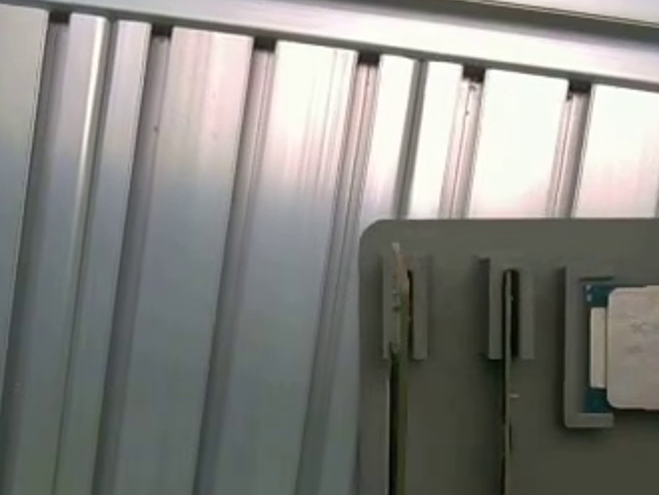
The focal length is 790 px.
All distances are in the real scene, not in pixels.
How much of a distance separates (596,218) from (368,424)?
115 mm

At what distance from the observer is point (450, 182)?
0.301 m

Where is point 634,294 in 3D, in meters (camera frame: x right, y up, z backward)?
(0.107, -0.017, -0.271)

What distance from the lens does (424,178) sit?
0.988 ft

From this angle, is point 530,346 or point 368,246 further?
point 368,246

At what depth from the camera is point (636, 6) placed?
0.972 feet

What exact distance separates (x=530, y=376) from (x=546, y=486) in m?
0.042

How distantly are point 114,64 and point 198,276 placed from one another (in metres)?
0.088

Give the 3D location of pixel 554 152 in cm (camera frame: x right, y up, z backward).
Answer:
(8.5, 3.5, -29.8)

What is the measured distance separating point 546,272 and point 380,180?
0.071m

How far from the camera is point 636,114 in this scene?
29.7 centimetres

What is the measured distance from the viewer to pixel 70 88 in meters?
0.314

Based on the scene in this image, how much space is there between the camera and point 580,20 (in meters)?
0.299

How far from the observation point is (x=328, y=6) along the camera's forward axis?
308 mm

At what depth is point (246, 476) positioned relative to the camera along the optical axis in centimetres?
30.0

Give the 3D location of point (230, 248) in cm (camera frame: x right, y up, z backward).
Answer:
(-3.8, -0.1, -30.6)

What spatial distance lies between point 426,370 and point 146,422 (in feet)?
0.363

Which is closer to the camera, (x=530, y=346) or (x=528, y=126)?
(x=530, y=346)

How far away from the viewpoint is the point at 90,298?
1.012 feet

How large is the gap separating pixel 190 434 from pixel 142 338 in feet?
0.137

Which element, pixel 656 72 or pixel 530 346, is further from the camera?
pixel 656 72
